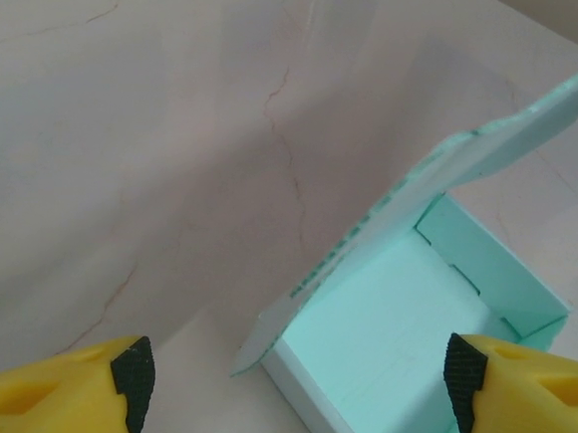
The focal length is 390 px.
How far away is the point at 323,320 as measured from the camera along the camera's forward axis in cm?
22.9

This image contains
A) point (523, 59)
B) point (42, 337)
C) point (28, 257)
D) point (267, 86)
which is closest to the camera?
point (42, 337)

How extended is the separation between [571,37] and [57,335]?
0.74m

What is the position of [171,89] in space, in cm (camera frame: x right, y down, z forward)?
(-9.3, -10.1, 31.0)

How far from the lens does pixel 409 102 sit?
37.0 cm

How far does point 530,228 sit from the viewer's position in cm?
31.0

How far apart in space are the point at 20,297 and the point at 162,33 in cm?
25.4

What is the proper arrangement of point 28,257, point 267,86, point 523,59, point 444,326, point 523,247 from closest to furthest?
point 28,257, point 444,326, point 523,247, point 267,86, point 523,59

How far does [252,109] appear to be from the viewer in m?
0.32

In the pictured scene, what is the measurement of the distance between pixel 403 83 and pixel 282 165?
18.1cm

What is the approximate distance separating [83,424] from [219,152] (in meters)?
0.23

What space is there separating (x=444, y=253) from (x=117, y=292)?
0.690ft

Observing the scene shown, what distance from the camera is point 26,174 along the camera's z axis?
9.46 inches

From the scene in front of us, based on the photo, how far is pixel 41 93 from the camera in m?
0.28

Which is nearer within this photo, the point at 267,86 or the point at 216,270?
the point at 216,270

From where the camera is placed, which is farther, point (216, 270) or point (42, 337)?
point (216, 270)

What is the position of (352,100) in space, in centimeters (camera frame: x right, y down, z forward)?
(5.7, -10.6, 35.3)

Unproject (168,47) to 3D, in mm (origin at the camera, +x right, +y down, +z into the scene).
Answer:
(-105, -148, 339)

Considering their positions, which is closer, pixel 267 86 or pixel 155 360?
pixel 155 360

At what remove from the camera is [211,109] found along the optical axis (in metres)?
0.31

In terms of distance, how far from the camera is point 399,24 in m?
0.45

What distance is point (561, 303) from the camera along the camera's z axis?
22.0 centimetres

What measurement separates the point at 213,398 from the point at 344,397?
6.8 centimetres
